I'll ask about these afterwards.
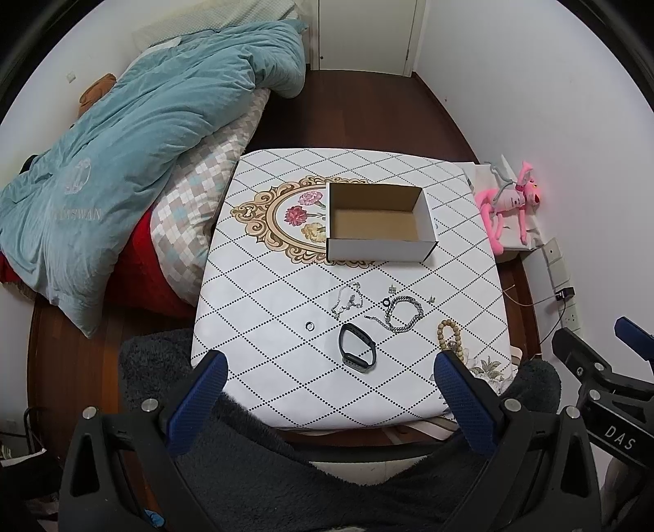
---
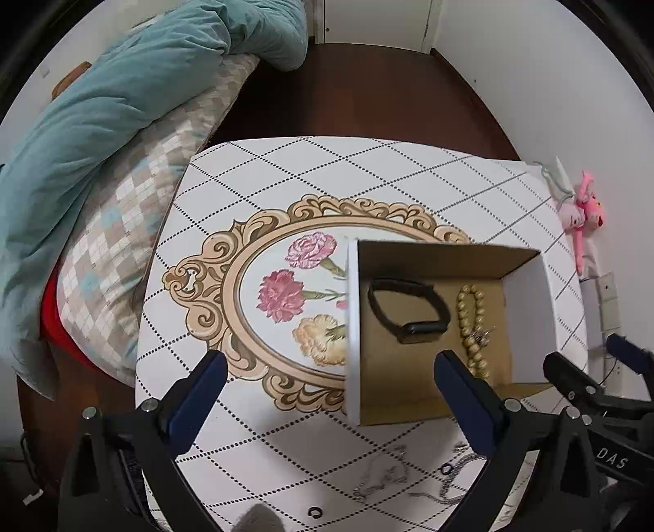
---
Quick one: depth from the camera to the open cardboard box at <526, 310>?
Estimated at 183mm.
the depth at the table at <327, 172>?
271mm, roughly.
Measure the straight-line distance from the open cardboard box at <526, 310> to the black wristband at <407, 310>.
Close to 122mm.
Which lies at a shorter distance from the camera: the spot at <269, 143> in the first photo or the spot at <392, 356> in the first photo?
The spot at <392, 356> in the first photo sits closer.
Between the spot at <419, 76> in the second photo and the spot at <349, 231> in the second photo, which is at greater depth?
It's the spot at <419, 76> in the second photo.
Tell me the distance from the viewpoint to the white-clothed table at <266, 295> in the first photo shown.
403mm, roughly.
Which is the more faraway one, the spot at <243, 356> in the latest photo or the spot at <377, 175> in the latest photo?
The spot at <377, 175> in the latest photo.
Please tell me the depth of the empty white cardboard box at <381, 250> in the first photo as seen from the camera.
396mm, roughly.
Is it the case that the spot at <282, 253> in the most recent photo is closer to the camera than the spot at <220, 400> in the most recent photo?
No
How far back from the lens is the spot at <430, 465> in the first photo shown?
About 274mm.
